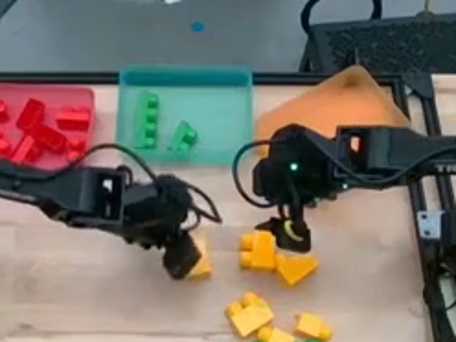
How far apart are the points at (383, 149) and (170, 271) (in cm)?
33.9
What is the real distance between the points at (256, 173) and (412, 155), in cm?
21.5
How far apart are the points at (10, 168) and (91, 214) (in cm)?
11.5
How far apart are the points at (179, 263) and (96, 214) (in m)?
0.161
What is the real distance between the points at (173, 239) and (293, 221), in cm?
17.8
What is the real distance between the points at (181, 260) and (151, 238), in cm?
5.5
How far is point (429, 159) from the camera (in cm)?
70.6
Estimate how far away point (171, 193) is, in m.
0.774
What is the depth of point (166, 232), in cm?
87.7
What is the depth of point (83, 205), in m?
0.747
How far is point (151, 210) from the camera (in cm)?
76.4
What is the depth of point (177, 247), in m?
0.854
